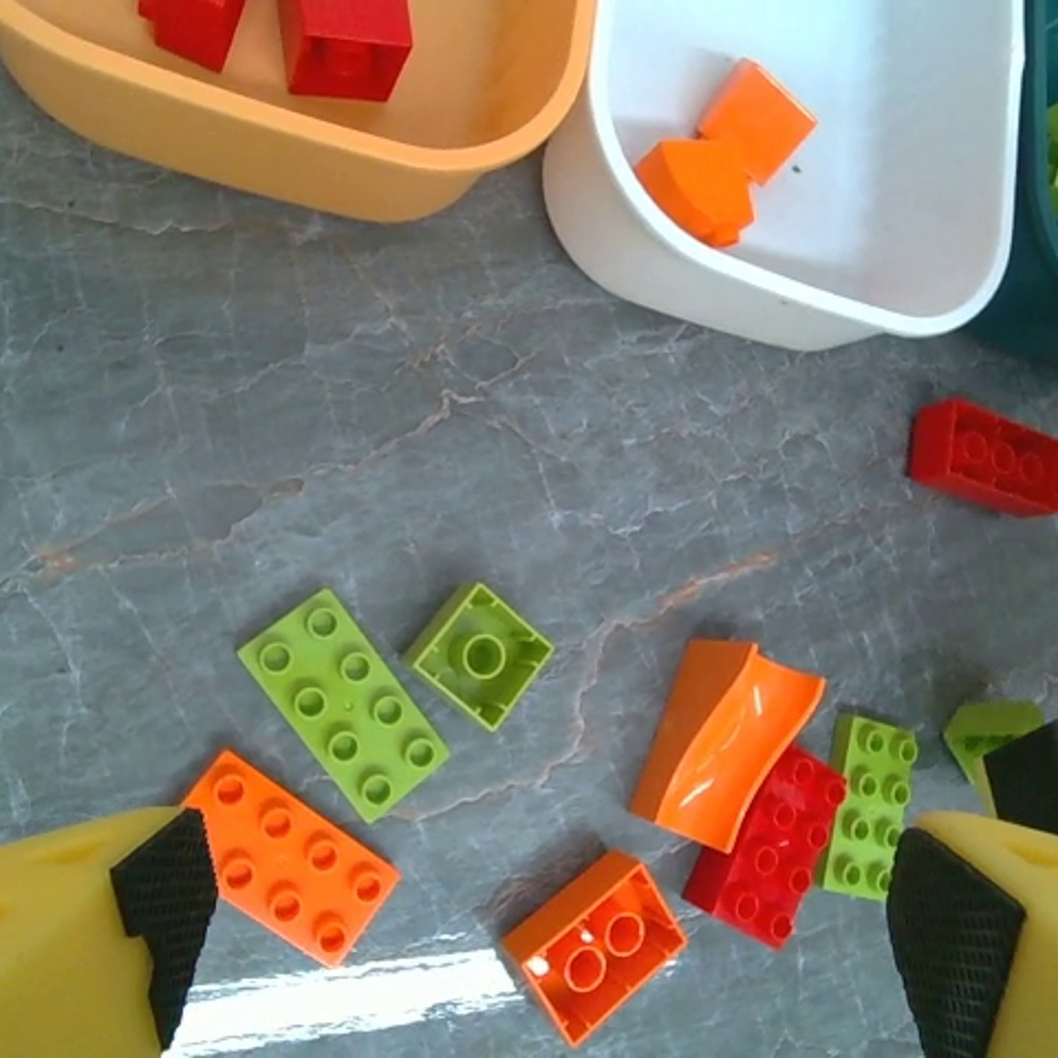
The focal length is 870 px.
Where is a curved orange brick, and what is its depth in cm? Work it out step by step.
Location: (739, 706)
Endpoints: (674, 832), (761, 657)
Size in the image = sqrt((761 - 674)^2 + (832 - 657)^2) = 195 px
Physical size: about 6.4 cm
Depth = focal length * physical size / size in the image = 870 * 6.4 / 195 = 28.6 cm
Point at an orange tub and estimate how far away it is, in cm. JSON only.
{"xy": [494, 71], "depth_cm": 28.8}
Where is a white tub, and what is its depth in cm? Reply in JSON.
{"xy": [882, 232], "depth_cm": 34.6}
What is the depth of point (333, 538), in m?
0.263
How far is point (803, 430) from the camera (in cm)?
33.7
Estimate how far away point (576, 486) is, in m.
0.296
